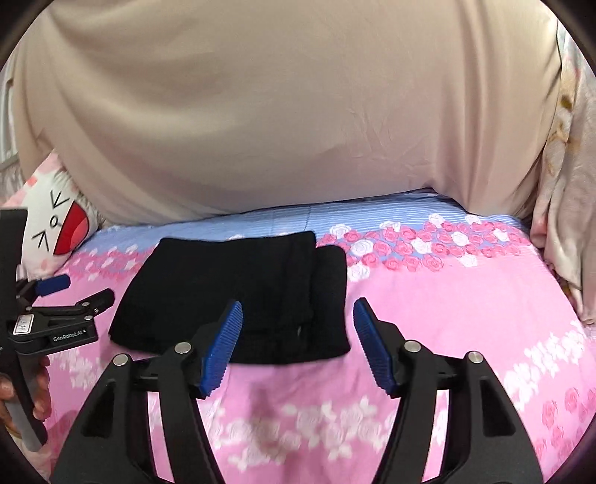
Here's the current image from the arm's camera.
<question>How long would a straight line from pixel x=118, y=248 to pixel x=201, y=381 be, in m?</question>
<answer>0.590 m</answer>
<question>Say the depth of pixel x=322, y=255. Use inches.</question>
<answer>11.2 in</answer>
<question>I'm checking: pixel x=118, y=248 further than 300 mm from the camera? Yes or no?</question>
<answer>yes</answer>
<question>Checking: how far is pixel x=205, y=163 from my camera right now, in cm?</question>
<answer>33.7 cm</answer>
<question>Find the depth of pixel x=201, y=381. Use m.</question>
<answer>0.061 m</answer>
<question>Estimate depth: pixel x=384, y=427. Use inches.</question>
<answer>5.4 in</answer>
